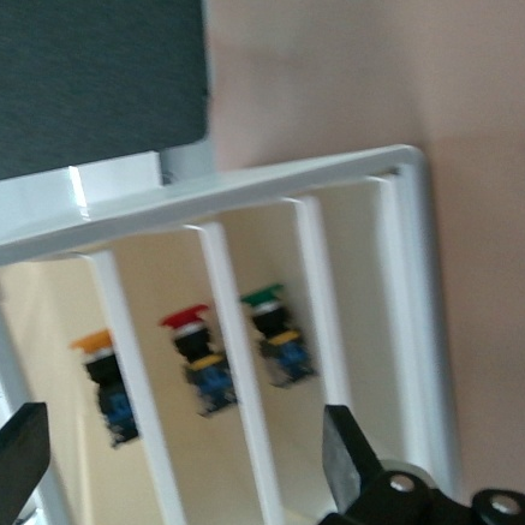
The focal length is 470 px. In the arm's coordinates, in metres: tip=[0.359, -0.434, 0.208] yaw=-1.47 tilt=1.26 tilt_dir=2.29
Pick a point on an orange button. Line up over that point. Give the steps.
Orange button: at (107, 376)
Going straight down, the gripper lands: right of the image
Error right in the image ≈ -0.124 m
Error up in the image ≈ -0.113 m
Image right, in the arm's axes = (cos(yaw), sin(yaw)) = (cos(-1.47), sin(-1.47)) = (0.101, -0.995)
Image up, in the arm's axes = (-sin(yaw), cos(yaw)) = (0.995, 0.101)
Move = error right · image right + error up · image up = -0.124 · (0.101, -0.995) + (-0.113) · (0.995, 0.101) = (-0.125, 0.112) m
Goal = tip + move = (0.359, -0.434) + (-0.125, 0.112) = (0.234, -0.322) m
Distance to move = √((-0.125)² + 0.112²) = 0.168 m
Lined up already (within 0.02 m)? 0.168 ≥ 0.02, so no
